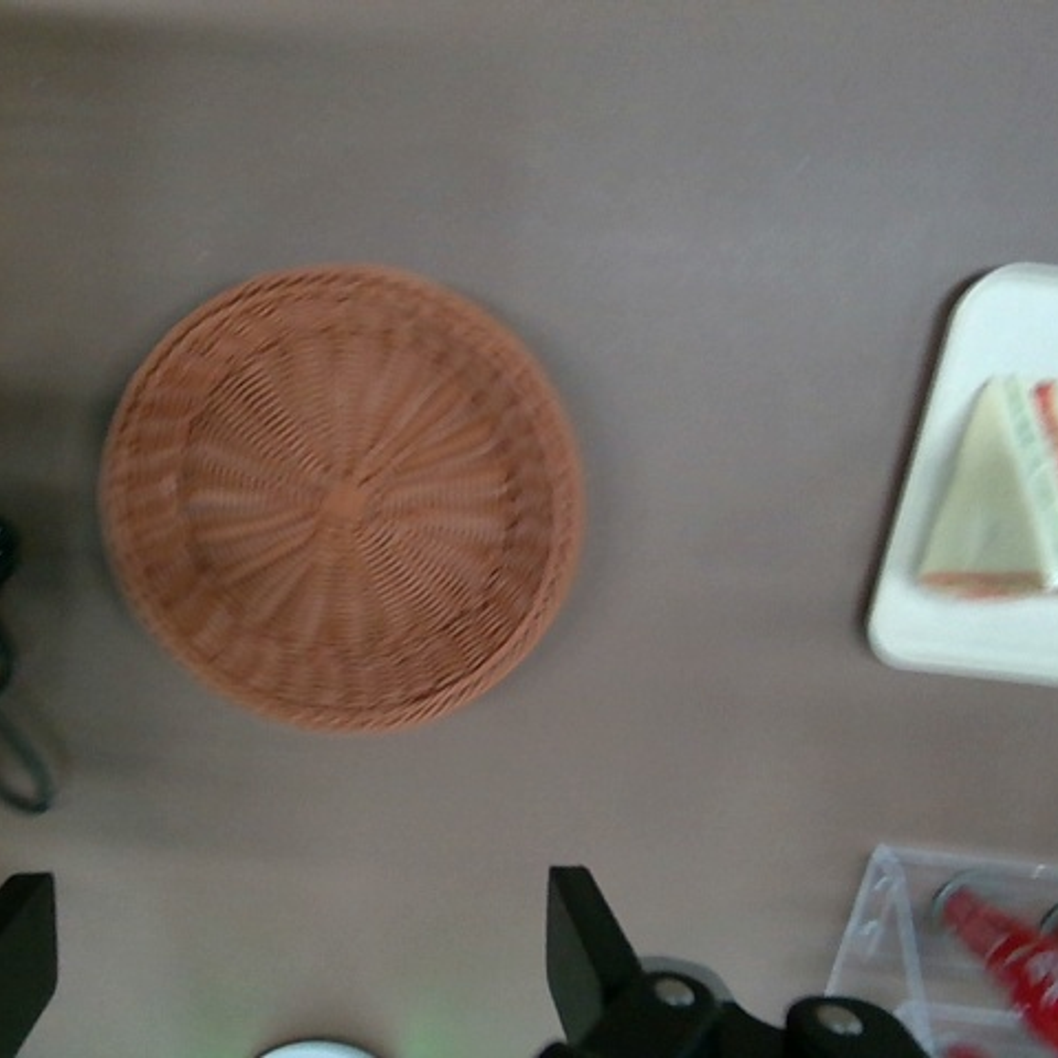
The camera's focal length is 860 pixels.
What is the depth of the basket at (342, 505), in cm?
52.2
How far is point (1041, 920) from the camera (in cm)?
65.5
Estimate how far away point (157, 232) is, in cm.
53.2
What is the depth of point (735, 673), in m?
0.61
